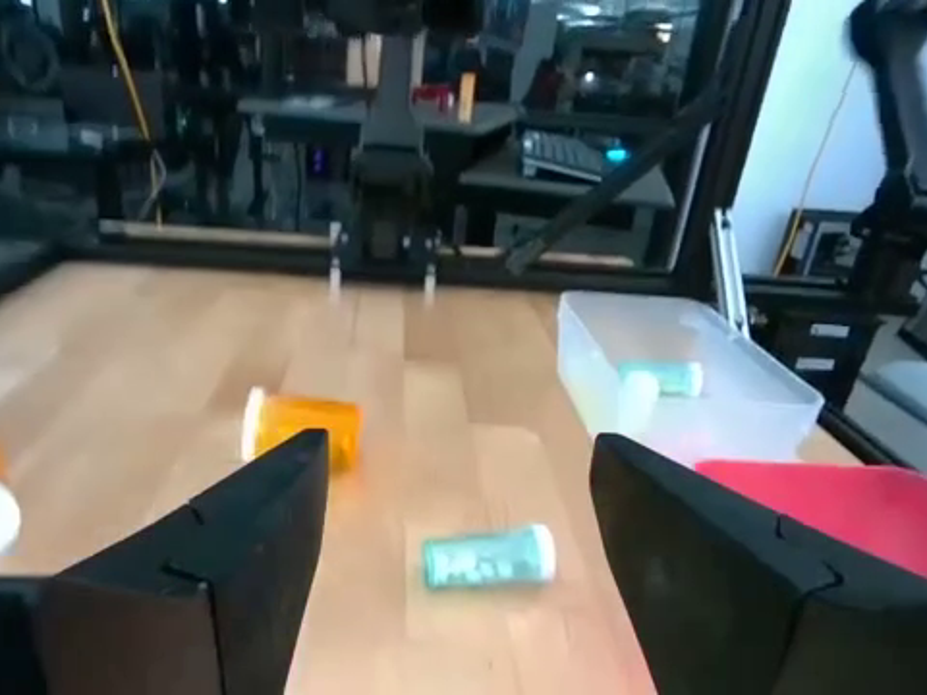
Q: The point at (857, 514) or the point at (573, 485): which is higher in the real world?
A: The point at (857, 514)
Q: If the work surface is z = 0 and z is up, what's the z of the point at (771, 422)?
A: 0.056 metres
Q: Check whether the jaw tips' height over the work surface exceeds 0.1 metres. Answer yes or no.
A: Yes
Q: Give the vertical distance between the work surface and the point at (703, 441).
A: 0.039 metres
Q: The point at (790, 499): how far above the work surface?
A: 0.052 metres
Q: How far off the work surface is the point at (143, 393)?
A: 0.000 metres
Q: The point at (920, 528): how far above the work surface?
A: 0.047 metres
